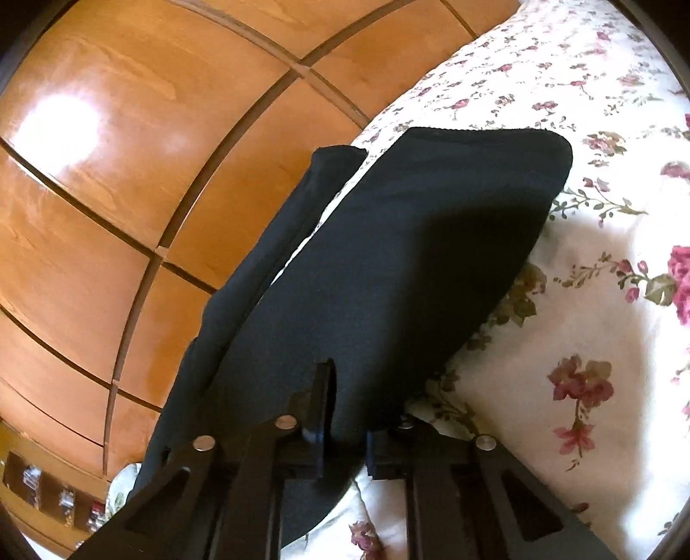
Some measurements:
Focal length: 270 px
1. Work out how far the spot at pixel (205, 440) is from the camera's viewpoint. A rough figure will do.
6 centimeters
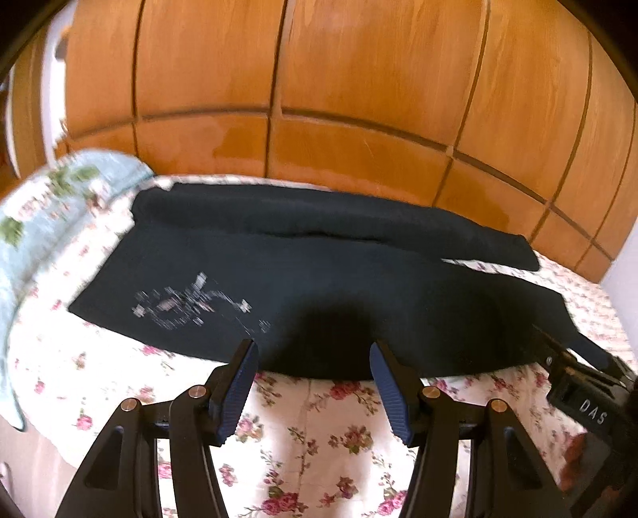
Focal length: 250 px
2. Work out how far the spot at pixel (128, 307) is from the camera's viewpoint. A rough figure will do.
22 centimeters
